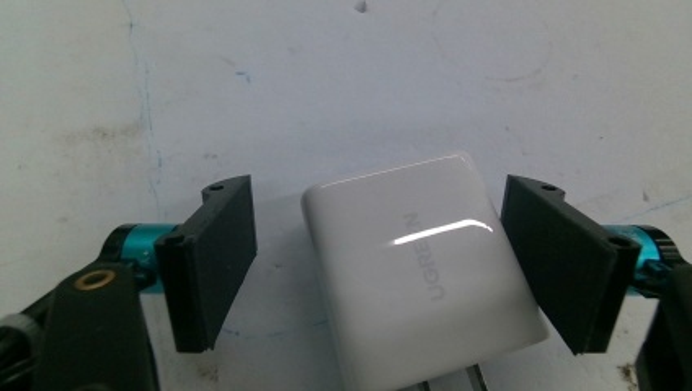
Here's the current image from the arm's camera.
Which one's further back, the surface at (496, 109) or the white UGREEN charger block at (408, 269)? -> The surface at (496, 109)
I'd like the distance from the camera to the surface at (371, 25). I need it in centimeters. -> 14.4 cm
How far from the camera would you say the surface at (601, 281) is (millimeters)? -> 63 mm
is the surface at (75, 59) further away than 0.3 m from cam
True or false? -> False
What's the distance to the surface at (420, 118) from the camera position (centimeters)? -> 12.8 cm
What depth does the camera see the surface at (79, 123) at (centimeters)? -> 12.2 cm
